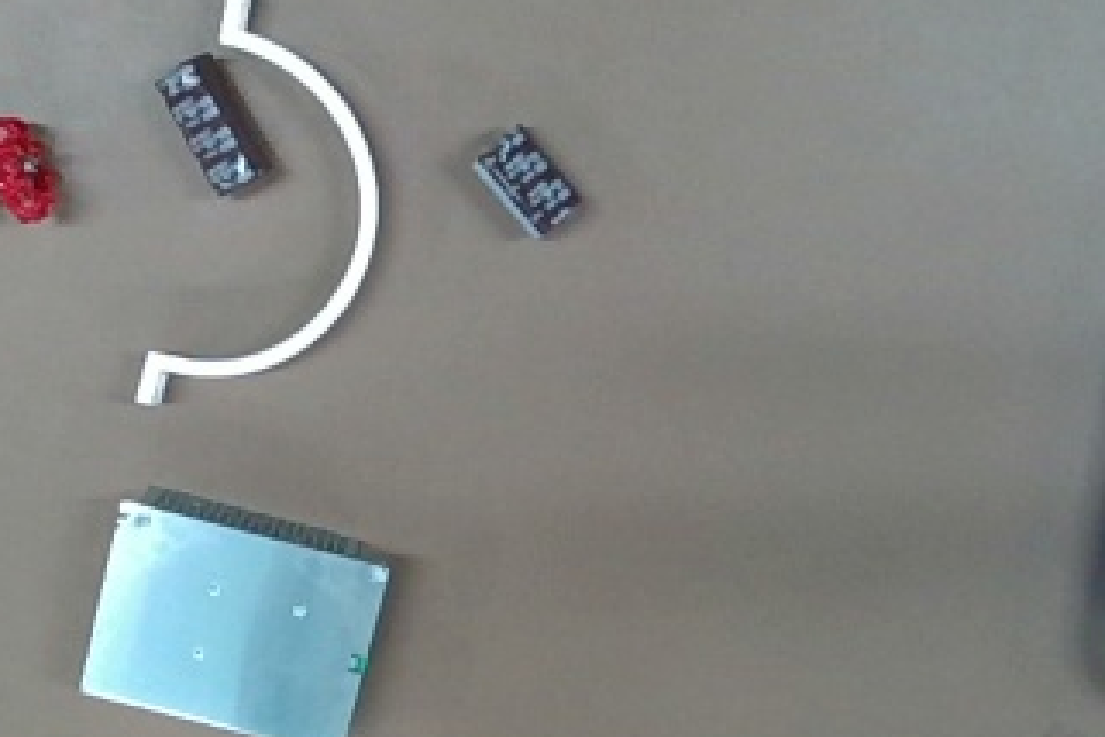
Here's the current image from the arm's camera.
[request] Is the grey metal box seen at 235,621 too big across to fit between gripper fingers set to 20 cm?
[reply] no
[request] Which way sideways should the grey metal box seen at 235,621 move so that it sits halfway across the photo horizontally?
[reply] right
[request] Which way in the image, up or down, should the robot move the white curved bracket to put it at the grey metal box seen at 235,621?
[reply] down
